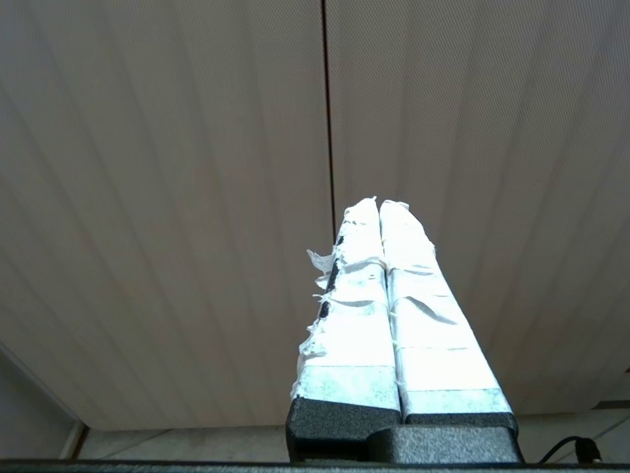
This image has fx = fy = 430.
Query: Does pixel (31, 396) appear closer to the camera than pixel (353, 108) in this picture? Write 1 for yes and 0 for no.
Result: 0
Query: Estimate the true distance between pixel (353, 108) and pixel (543, 274).
Result: about 287 mm
Query: Ranking pixel (491, 301) and pixel (617, 203) by distance from the camera, which comes out farther?
Result: pixel (491, 301)
Query: Distance of pixel (209, 361) from the lens?
Result: about 578 mm
Query: Pixel (543, 274) vs pixel (32, 449): is the first one nearer the camera? Write 1 for yes and 0 for no.
Result: 1
